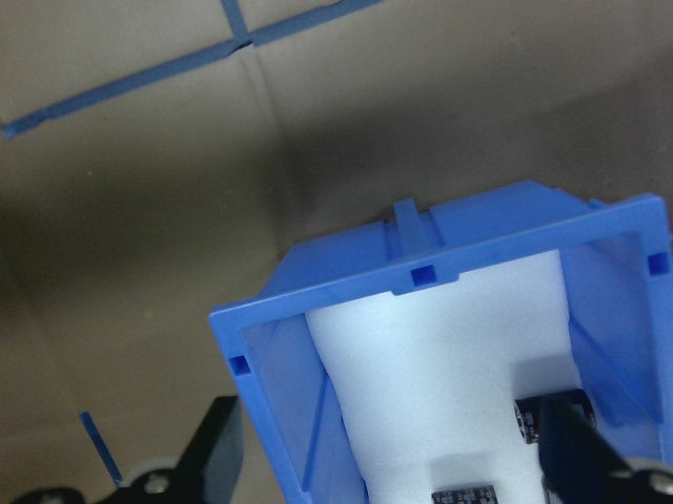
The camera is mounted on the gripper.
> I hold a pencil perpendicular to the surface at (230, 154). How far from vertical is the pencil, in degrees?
Around 0°
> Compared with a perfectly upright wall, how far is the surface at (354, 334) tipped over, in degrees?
Around 85°
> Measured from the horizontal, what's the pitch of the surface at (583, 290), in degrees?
Around 89°
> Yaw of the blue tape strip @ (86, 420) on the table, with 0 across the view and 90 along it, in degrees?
Around 71°
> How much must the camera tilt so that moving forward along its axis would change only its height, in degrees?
Around 17°
